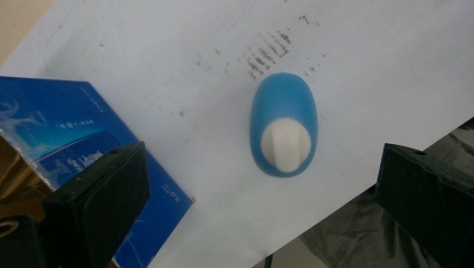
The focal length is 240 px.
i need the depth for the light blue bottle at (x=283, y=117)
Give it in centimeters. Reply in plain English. From the viewpoint of this photo, the light blue bottle at (x=283, y=117) is 16.3 centimeters away.
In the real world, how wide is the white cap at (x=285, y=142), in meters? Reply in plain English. Width-wise, the white cap at (x=285, y=142) comes in at 0.033 meters.
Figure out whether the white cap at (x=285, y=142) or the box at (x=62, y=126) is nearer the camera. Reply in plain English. In the depth comparison of the box at (x=62, y=126) and the white cap at (x=285, y=142), the closer one is the white cap.
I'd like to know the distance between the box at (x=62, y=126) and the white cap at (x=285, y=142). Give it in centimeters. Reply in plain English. The estimated distance from the white cap at (x=285, y=142) to the box at (x=62, y=126) is 25.1 centimeters.
